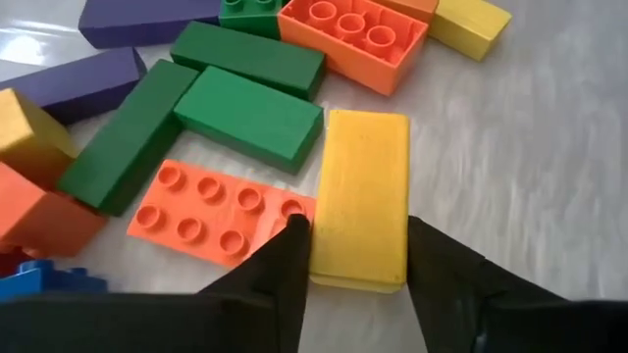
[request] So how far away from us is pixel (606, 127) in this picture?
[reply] 15.0 cm
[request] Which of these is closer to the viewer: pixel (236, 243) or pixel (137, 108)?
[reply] pixel (236, 243)
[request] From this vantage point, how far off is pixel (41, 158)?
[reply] 12.6 cm
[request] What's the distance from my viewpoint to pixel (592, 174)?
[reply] 14.1 cm
